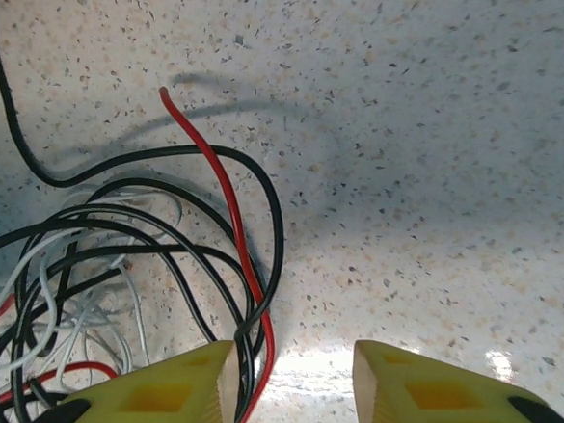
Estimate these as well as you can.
Q: Say whether the spot at pixel (563, 328) is located less than 30 centimetres from the camera that shot this. Yes or no?
A: yes
Q: What depth would a depth sensor at the camera report for the spot at pixel (233, 238)? (in cm)
A: 15.1
Q: The spot at pixel (206, 89) — depth? (in cm)
A: 15.4
Q: Is the spot at pixel (94, 90) nearer than 30 centimetres to the camera or not? Yes or no?
A: yes
Q: Roughly how far is the spot at pixel (94, 90) from the spot at pixel (457, 83) in the actual scene? (in cm)
A: 14.6
Q: What's the distance from my viewpoint to the spot at pixel (457, 83)? (in cm)
A: 13.4
